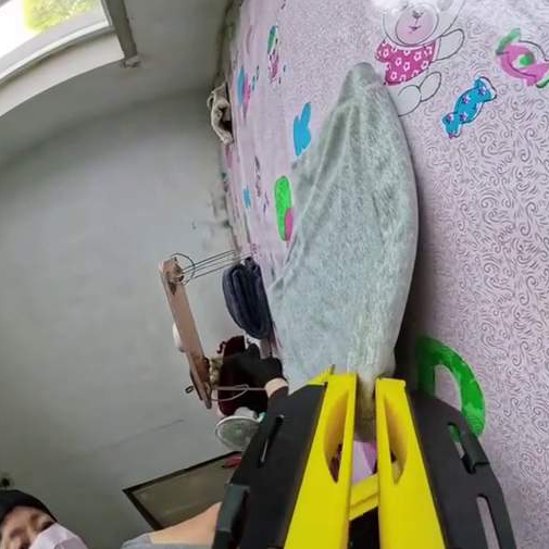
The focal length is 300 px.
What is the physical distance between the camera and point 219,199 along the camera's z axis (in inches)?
107.19

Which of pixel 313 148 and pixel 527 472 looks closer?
pixel 527 472

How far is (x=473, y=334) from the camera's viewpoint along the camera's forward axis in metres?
0.24

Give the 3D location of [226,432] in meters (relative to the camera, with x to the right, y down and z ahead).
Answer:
(-0.370, 1.022, 1.899)

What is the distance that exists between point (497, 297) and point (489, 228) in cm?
5.9

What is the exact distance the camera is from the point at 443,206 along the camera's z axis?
26.8cm

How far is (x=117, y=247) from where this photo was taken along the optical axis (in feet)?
8.65

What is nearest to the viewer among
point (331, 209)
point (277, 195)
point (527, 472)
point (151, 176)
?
point (527, 472)

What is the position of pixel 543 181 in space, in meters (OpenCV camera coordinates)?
(0.172, -0.081, 0.158)

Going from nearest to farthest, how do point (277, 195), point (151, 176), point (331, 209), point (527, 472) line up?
point (527, 472) → point (331, 209) → point (277, 195) → point (151, 176)

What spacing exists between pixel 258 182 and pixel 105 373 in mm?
2385

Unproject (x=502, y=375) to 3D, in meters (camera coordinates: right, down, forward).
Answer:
(0.198, 0.078, 0.205)

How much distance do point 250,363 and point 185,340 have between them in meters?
0.43

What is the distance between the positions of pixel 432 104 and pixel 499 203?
0.417ft

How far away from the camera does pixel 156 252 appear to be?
105.53 inches

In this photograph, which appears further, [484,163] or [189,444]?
[189,444]

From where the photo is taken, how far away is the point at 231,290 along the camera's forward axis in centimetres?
157.5

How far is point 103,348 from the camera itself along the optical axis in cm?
263.3

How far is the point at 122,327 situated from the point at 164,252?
75.0 centimetres

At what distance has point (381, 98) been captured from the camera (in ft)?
1.02

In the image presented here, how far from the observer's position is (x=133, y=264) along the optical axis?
8.730 ft

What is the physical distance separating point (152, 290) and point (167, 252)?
347 mm

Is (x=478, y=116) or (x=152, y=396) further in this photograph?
(x=152, y=396)
